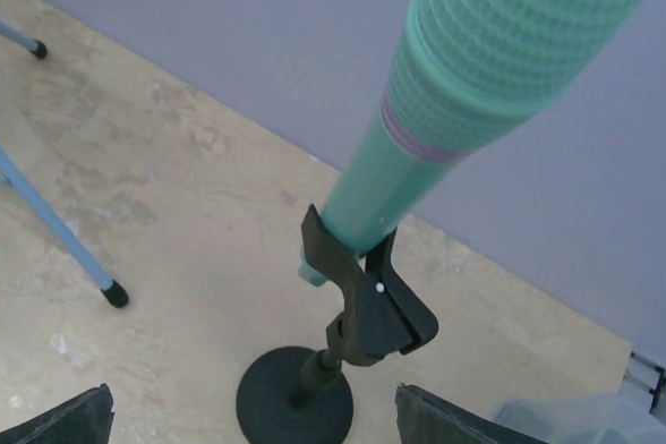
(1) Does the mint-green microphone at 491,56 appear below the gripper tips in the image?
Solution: No.
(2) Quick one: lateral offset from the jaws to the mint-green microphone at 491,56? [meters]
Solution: Looks like 0.053 m to the right.
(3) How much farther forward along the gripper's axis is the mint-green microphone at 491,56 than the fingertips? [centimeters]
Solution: The mint-green microphone at 491,56 is 2.7 cm ahead.
